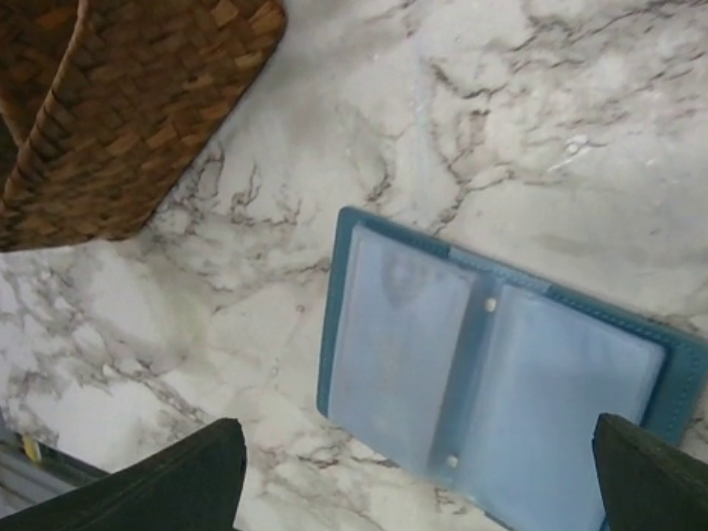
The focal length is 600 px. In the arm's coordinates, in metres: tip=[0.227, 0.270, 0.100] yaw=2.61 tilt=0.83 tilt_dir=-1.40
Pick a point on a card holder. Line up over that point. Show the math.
Card holder: pixel (470, 368)
Spot straight below the gripper: (549, 360)
Error right in the image ~ -0.033 m
Error up in the image ~ -0.008 m
Image right, in the arm's axes = (cos(yaw), sin(yaw)) = (cos(2.61), sin(2.61)) = (-0.862, 0.507)
Image up, in the arm's axes = (-sin(yaw), cos(yaw)) = (-0.507, -0.862)
Move = error right * image right + error up * image up = -0.033 * (-0.862, 0.507) + (-0.008) * (-0.507, -0.862) = (0.033, -0.010) m
New position = tip + move = (0.227, 0.270) + (0.033, -0.010) = (0.260, 0.260) m
Distance to move = sqrt(0.033**2 + (-0.010)**2) = 0.034 m
Lined up before moving (within 0.02 m)? 0.034 >= 0.02, so no
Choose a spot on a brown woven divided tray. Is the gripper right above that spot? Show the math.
Brown woven divided tray: pixel (91, 90)
Spot straight below the gripper: (549, 360)
Error right in the image ~ -0.158 m
Error up in the image ~ 0.096 m
Image right, in the arm's axes = (cos(yaw), sin(yaw)) = (cos(2.61), sin(2.61)) = (-0.862, 0.507)
Image up, in the arm's axes = (-sin(yaw), cos(yaw)) = (-0.507, -0.862)
Move = error right * image right + error up * image up = -0.158 * (-0.862, 0.507) + 0.096 * (-0.507, -0.862) = (0.088, -0.163) m
New position = tip + move = (0.227, 0.270) + (0.088, -0.163) = (0.315, 0.107) m
Distance to move = sqrt(0.088**2 + (-0.163)**2) = 0.185 m
Lined up (within 0.02 m)? 0.185 >= 0.02, so no
